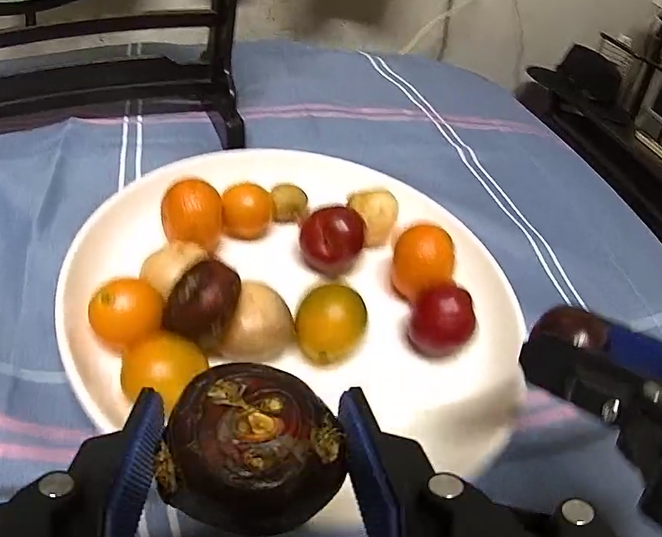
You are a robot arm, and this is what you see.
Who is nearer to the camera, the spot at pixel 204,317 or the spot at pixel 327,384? spot at pixel 204,317
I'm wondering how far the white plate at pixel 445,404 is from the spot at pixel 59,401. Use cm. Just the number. 19.6
